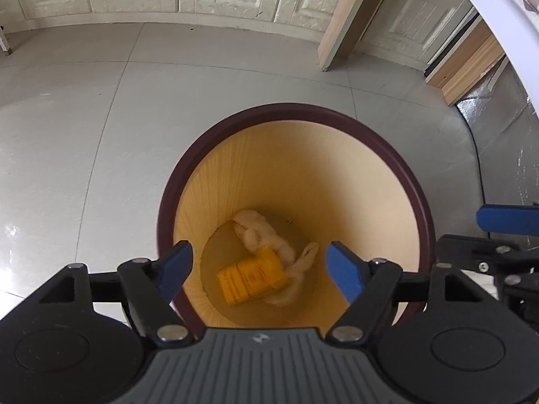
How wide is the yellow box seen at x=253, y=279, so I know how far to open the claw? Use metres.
about 0.063 meters
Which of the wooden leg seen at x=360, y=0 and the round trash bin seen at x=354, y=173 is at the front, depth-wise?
the round trash bin
